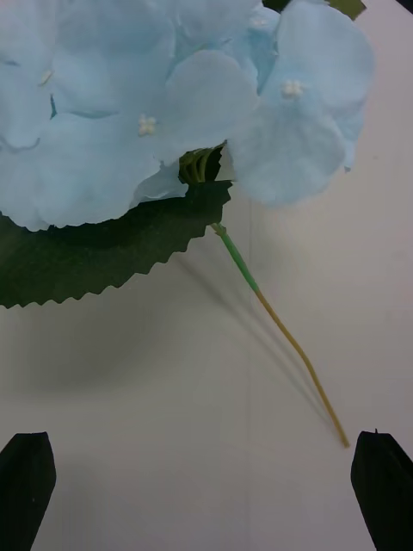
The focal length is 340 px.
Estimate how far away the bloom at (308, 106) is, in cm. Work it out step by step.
Actual size: about 6.4 cm
Endpoints: (269, 202), (346, 17)
Apparent size = sqrt((346 - 269)^2 + (202 - 17)^2) = 200 px
Depth = focal length * actual size / apparent size = 340 * 6.4 / 200 = 10.9 cm
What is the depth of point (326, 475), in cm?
21.9
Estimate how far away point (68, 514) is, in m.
0.14
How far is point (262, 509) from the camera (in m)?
0.19
